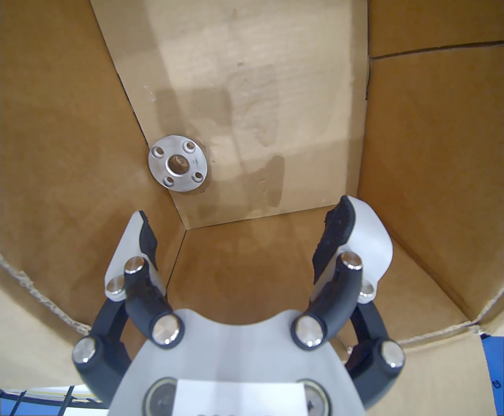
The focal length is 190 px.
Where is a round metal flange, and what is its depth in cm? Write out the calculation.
Position in the image: (178, 162)
Opposite edges: (164, 137), (191, 190)
Apparent size = √((191 − 164)² + (190 − 137)²) = 59 px
Physical size ≈ 5.4 cm
Depth = focal length × physical size ÷ apparent size = 190 × 5.4 ÷ 59 = 17.4 cm
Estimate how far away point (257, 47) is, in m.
0.150
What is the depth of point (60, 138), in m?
0.099
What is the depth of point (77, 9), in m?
0.117
